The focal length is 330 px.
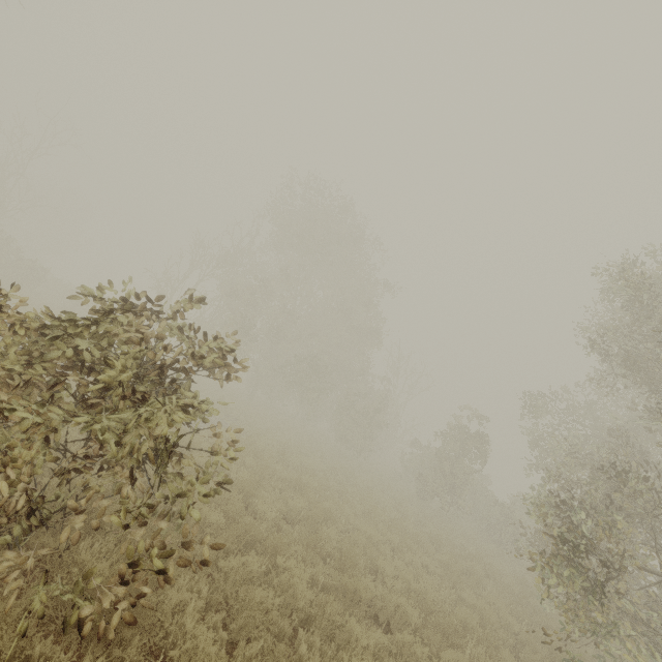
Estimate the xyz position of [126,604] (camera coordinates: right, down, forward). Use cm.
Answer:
(-206, 277, 335)

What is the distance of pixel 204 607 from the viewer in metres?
4.50

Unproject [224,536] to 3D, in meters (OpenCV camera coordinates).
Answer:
(-1.91, 3.69, 5.95)

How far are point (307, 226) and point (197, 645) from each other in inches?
936

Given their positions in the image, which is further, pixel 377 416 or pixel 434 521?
pixel 377 416

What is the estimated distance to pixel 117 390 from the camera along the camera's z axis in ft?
12.3

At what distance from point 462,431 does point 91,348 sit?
19.7m

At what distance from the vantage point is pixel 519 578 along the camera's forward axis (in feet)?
41.2

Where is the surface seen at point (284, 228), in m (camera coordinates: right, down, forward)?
(-3.44, -7.69, 24.73)

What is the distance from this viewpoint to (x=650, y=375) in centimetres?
941

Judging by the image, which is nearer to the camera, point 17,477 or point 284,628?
point 17,477

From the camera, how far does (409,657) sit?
5676 mm

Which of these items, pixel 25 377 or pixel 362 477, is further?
pixel 362 477

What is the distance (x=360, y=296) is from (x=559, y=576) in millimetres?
21549

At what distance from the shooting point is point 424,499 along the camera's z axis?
1936 cm

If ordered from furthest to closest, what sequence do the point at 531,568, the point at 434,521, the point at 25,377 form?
the point at 434,521
the point at 531,568
the point at 25,377

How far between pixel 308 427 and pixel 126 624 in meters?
23.4

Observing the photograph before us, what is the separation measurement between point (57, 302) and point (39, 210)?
32284 millimetres

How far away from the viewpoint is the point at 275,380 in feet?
84.9

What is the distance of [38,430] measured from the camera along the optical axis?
366 centimetres

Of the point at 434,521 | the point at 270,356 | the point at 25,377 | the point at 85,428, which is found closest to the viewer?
the point at 85,428

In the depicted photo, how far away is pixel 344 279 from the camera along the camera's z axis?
27.4 m
